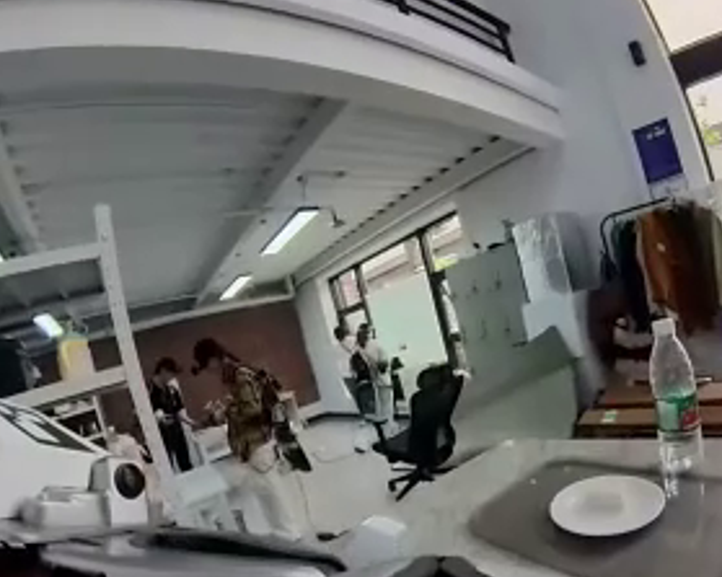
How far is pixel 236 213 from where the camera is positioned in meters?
3.78

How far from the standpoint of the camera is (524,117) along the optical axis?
2.85 meters

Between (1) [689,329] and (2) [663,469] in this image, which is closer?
(2) [663,469]

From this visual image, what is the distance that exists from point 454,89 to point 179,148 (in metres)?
1.88

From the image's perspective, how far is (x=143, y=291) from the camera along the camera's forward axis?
527.8 centimetres

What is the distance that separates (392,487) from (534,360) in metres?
1.65

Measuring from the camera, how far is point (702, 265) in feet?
6.61

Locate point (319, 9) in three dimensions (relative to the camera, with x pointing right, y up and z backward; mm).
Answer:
(-245, 1382, -1815)

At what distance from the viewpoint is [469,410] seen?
3653mm

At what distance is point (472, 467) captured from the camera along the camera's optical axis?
0.70 metres

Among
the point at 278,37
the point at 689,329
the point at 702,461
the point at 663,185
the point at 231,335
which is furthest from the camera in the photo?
the point at 231,335

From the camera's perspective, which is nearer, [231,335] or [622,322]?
[622,322]

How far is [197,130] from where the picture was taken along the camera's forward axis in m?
2.58

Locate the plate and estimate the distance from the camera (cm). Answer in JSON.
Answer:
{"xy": [609, 505], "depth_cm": 38.6}

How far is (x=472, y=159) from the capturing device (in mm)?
3886

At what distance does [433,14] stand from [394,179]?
166.7 centimetres

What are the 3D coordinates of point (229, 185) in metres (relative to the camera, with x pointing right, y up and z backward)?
(-1.142, 0.902, -3.421)

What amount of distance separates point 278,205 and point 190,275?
239.8 cm
